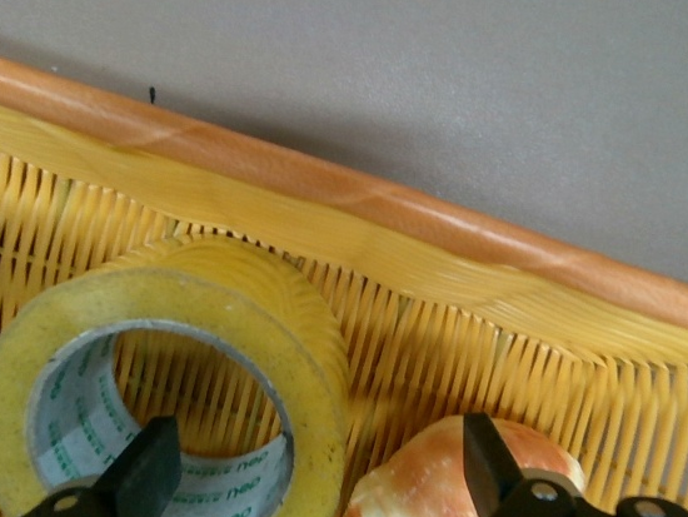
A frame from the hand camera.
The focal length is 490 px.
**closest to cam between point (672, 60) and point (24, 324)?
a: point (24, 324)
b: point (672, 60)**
a

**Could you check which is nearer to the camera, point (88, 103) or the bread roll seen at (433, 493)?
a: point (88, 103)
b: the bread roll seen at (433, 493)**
a

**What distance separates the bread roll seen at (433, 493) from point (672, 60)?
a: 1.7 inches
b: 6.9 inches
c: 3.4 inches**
b

